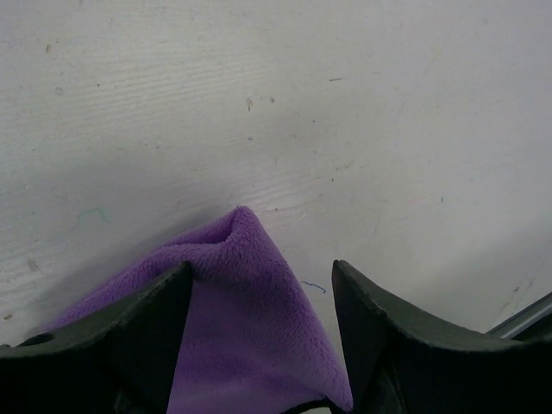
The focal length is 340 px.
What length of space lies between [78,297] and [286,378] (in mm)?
126

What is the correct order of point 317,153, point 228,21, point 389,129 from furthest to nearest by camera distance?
point 389,129 > point 317,153 > point 228,21

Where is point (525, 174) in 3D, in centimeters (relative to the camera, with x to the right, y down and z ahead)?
(24.1, -3.5, 32.8)

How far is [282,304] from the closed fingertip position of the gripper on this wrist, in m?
0.025

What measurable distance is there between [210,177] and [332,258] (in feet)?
0.355

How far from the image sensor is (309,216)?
233mm

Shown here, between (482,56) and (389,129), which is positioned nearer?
(389,129)

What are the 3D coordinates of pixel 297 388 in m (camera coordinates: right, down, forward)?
(0.010, 0.110, 0.205)

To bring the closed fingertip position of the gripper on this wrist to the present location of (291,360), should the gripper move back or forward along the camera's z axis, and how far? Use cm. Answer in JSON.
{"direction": "forward", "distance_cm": 2.6}

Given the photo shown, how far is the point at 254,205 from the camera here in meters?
0.214

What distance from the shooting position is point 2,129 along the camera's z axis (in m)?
0.154

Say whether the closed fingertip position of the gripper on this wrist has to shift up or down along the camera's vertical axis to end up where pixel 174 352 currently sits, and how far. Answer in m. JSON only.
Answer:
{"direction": "down", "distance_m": 0.027}

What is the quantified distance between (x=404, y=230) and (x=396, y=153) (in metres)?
0.064

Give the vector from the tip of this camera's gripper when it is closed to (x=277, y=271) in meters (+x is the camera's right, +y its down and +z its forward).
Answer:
(0.006, 0.004, 0.006)

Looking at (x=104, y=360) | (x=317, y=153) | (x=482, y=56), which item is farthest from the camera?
(x=482, y=56)

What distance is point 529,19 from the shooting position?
28.7cm

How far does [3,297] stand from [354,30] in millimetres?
253

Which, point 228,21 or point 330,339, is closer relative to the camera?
point 228,21

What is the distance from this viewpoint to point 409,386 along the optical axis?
6.6 cm

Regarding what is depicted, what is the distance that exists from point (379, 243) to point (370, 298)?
0.569 feet

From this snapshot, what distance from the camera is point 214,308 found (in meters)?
0.171

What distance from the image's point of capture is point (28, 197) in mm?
163

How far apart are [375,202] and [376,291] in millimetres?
158

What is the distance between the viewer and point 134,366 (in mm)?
86

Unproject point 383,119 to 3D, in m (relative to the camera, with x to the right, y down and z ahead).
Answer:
(0.074, -0.065, 0.243)

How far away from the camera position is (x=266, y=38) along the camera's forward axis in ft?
0.644
